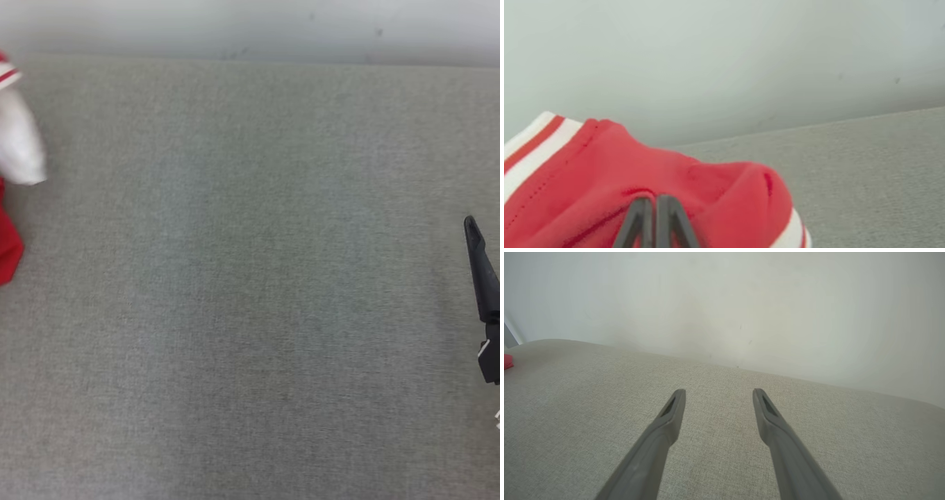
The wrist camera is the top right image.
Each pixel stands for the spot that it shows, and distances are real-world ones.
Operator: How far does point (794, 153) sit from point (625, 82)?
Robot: 22.1 centimetres
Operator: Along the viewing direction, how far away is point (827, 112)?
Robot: 60.8 centimetres
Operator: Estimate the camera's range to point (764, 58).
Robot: 50.0 centimetres
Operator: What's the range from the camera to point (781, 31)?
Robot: 47.5 centimetres
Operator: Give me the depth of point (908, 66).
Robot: 57.3 centimetres
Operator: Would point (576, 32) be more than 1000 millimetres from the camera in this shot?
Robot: No
